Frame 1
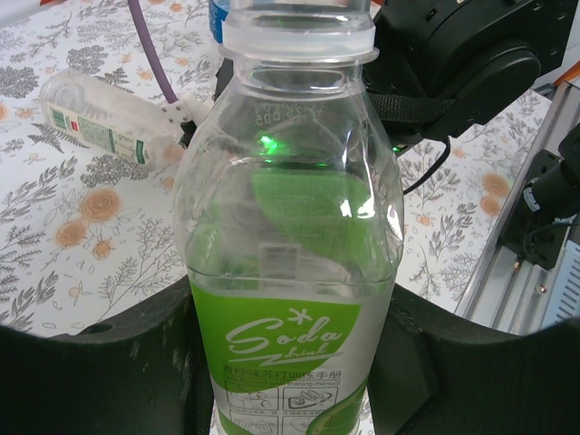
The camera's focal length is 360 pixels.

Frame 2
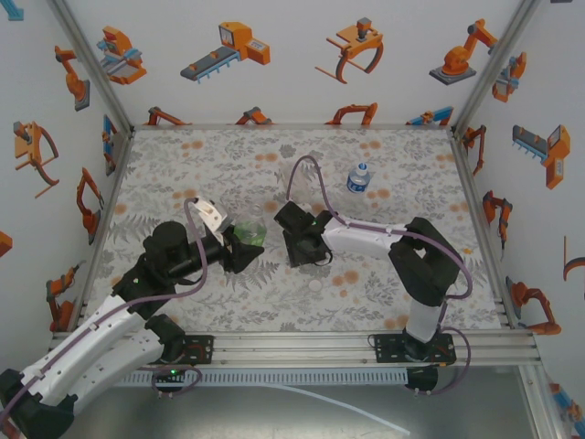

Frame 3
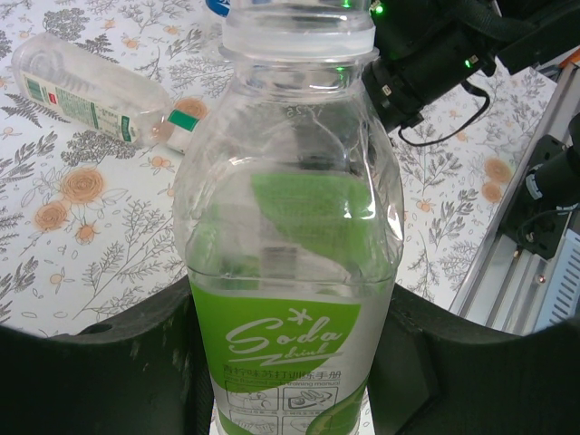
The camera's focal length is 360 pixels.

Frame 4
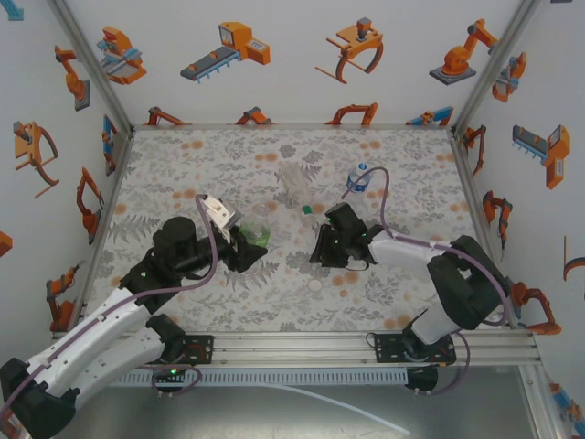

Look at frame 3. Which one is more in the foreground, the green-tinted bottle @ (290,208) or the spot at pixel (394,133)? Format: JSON {"estimate": "green-tinted bottle @ (290,208)"}
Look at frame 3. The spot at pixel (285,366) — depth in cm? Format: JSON {"estimate_cm": 9.1}
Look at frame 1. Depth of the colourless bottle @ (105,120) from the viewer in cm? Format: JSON {"estimate_cm": 37.4}
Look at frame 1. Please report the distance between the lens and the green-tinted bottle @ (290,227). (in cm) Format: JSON {"estimate_cm": 8.2}
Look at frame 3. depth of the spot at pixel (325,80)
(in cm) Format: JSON {"estimate_cm": 7.8}
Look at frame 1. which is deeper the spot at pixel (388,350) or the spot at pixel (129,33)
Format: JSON {"estimate": "spot at pixel (129,33)"}
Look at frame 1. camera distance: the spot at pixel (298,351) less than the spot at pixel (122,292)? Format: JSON {"estimate": true}
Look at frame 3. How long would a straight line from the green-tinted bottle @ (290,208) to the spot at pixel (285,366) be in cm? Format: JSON {"estimate_cm": 4.3}
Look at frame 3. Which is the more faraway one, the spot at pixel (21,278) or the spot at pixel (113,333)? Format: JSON {"estimate": "spot at pixel (21,278)"}
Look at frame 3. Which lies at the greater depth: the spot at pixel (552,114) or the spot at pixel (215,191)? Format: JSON {"estimate": "spot at pixel (552,114)"}
